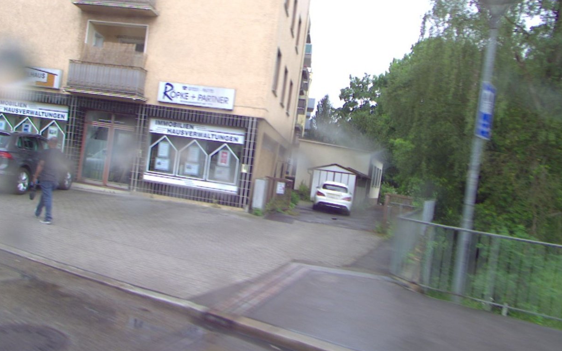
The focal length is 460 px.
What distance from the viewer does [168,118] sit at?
15.2 metres

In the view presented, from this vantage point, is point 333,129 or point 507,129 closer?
point 507,129

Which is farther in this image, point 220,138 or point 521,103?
point 521,103

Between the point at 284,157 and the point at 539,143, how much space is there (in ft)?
36.4

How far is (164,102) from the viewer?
594 inches

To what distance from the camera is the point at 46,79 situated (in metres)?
15.5

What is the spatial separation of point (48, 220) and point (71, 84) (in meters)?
8.04

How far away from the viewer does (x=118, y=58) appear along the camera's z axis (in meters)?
14.9

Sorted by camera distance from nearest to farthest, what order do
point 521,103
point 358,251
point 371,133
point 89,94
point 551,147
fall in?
1. point 358,251
2. point 89,94
3. point 551,147
4. point 521,103
5. point 371,133

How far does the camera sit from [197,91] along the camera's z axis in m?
15.0

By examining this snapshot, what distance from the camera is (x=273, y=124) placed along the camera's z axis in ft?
56.3

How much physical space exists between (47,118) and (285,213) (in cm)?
928

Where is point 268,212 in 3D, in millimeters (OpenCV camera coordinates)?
(-477, 1273, 16436)

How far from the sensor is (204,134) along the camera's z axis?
15.4 m

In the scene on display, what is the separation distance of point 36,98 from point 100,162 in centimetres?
315

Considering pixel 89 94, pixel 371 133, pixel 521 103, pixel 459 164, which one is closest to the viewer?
pixel 89 94

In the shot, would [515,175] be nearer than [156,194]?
No

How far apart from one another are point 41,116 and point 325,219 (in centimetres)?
1121

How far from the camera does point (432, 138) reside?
86.8ft

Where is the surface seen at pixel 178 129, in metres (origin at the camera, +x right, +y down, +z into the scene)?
(-3.51, -1.53, 15.39)

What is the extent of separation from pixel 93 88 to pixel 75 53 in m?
1.70

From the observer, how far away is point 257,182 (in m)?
15.0

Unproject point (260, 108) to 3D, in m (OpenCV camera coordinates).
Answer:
(-0.68, -2.08, 14.87)
